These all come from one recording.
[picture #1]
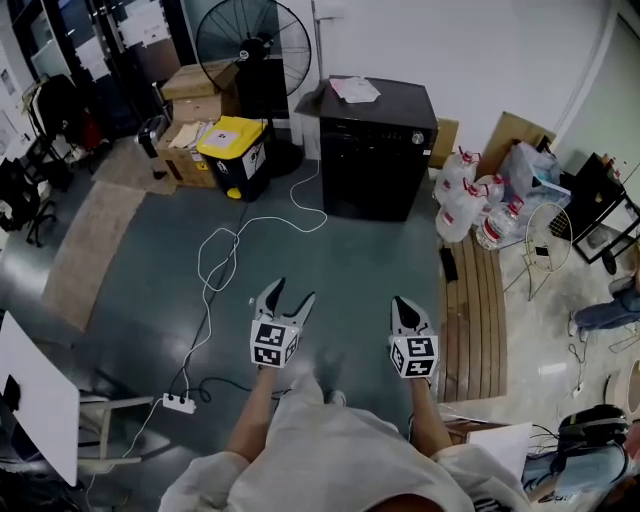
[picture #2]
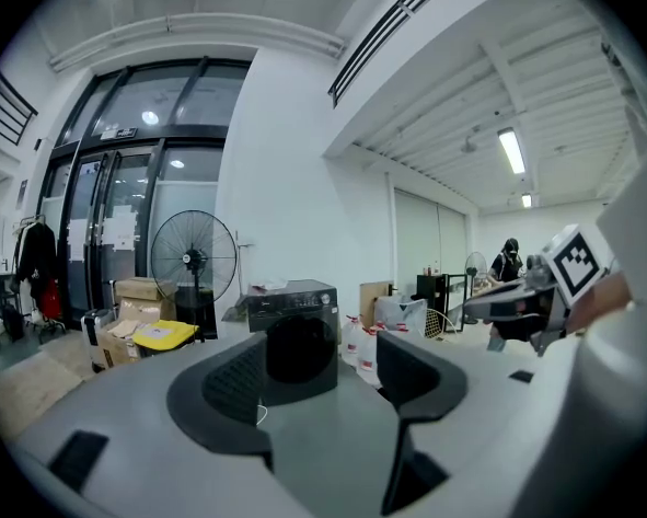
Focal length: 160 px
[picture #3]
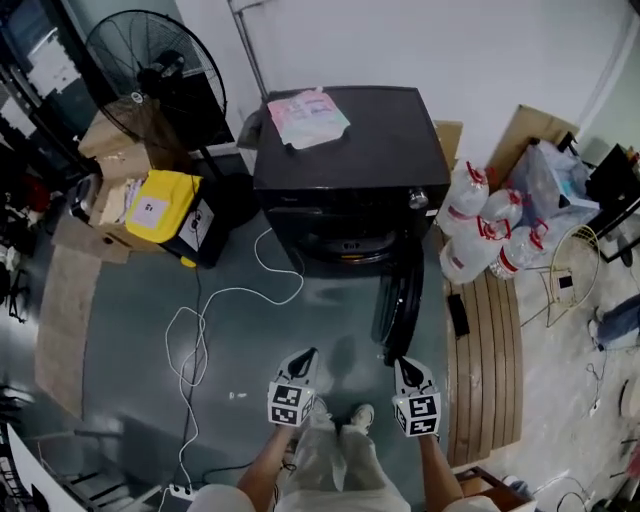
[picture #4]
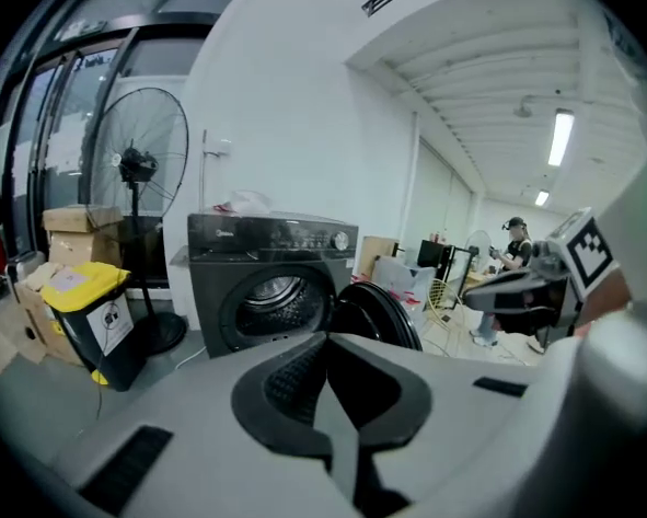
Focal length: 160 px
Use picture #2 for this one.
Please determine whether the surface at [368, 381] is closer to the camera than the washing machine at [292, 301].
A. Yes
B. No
B
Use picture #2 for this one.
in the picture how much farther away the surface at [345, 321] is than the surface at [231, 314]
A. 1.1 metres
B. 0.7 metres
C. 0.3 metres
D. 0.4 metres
B
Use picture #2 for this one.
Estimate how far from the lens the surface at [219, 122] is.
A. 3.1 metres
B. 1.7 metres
B
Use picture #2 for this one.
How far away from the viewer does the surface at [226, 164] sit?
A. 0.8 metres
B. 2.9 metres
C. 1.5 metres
C
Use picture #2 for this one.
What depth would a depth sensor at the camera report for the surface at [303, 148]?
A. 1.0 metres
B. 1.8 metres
B
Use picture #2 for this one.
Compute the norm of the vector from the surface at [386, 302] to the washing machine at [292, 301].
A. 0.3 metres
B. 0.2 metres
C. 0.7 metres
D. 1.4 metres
D
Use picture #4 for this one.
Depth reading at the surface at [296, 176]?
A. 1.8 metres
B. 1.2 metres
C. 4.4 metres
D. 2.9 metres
B
